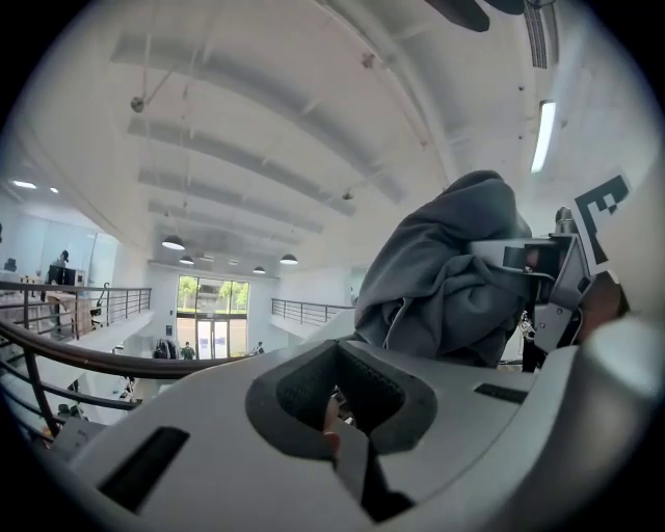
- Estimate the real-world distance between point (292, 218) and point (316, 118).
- 10.7 ft.
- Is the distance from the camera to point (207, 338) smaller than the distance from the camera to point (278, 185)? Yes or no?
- No.
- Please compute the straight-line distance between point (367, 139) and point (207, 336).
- 28.4 ft.
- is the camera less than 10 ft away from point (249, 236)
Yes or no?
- No.
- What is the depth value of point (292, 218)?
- 15.7 ft.
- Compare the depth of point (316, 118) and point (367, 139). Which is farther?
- Point (367, 139).
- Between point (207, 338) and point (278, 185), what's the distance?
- 22.9 ft.
